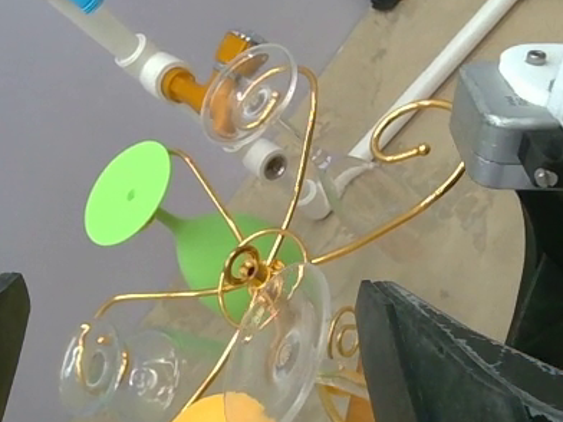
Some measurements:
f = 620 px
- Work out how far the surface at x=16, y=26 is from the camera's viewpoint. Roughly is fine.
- 0.60 m.
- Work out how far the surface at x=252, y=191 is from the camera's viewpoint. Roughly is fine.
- 0.82 m.
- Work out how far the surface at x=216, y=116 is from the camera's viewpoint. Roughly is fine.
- 0.37 m.
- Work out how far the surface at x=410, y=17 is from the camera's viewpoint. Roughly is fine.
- 0.81 m.
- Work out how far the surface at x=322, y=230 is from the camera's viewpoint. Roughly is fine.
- 0.73 m.
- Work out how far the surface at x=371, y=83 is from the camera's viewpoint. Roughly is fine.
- 0.80 m.
